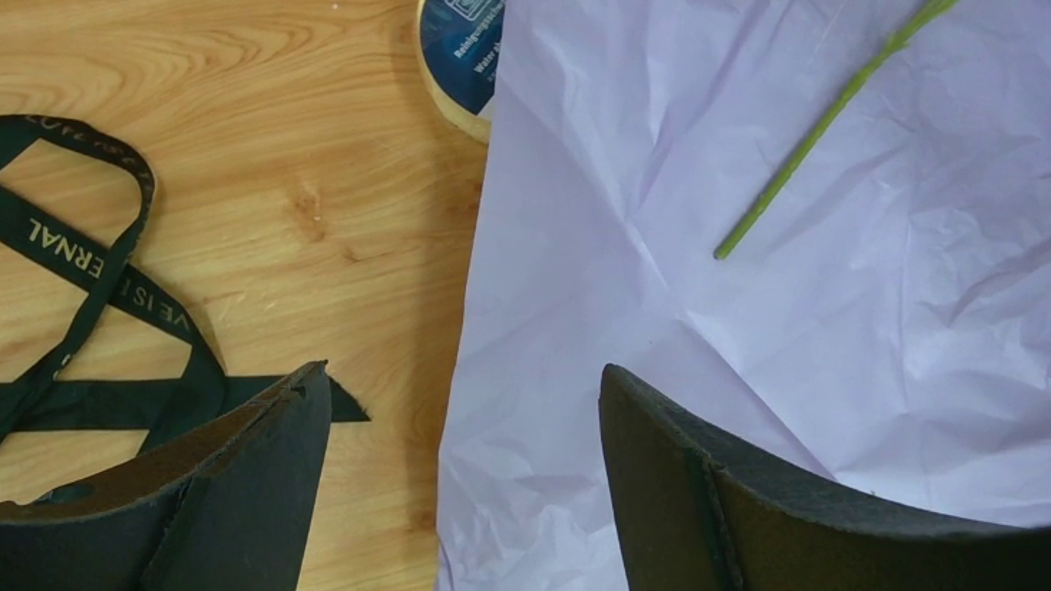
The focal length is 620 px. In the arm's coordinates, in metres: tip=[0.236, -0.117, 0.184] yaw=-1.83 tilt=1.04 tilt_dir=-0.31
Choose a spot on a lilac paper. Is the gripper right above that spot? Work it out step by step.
Lilac paper: pixel (861, 343)
Going straight down, the gripper lands at: (433, 386)
Offset right in the picture ≈ 0.241 m
Offset up in the picture ≈ 0.026 m
Picture right, in the arm's axes = (cos(yaw), sin(yaw)) = (cos(-1.83), sin(-1.83)) = (-0.256, -0.967)
Picture up, in the arm's axes = (-sin(yaw), cos(yaw)) = (0.967, -0.256)
Move = offset right × picture right + offset up × picture up = 0.241 × (-0.256, -0.967) + 0.026 × (0.967, -0.256) = (-0.037, -0.240) m
New position = tip + move = (0.236, -0.117) + (-0.037, -0.240) = (0.199, -0.357) m
Length of the move = √((-0.037)² + (-0.240)²) = 0.243 m
Lined up (within 0.02 m)? 0.243 ≥ 0.02, so no
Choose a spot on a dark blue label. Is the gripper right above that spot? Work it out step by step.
Dark blue label: pixel (463, 6)
Going straight down, the gripper lands at: (433, 386)
Offset right in the picture ≈ 0.010 m
Offset up in the picture ≈ 0.185 m
Picture right, in the arm's axes = (cos(yaw), sin(yaw)) = (cos(-1.83), sin(-1.83)) = (-0.256, -0.967)
Picture up, in the arm's axes = (-sin(yaw), cos(yaw)) = (0.967, -0.256)
Move = offset right × picture right + offset up × picture up = 0.010 × (-0.256, -0.967) + 0.185 × (0.967, -0.256) = (0.176, -0.057) m
New position = tip + move = (0.236, -0.117) + (0.176, -0.057) = (0.412, -0.174) m
Length of the move = √(0.176² + (-0.057)²) = 0.185 m
Lined up (within 0.02 m)? 0.185 ≥ 0.02, so no
